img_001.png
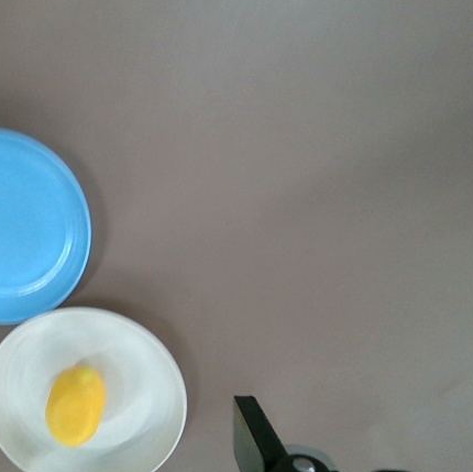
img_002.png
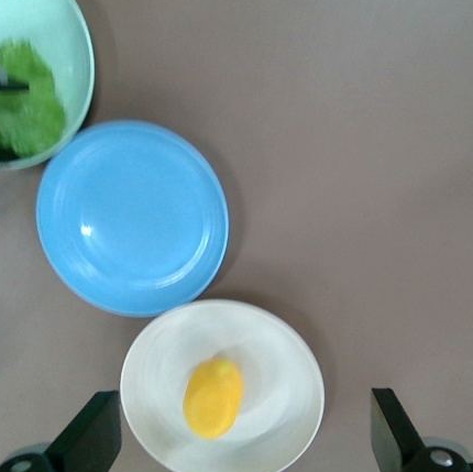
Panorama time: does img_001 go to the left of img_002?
No.
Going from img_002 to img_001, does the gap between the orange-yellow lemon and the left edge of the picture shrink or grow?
Shrink.
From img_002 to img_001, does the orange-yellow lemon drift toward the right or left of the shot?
Left.
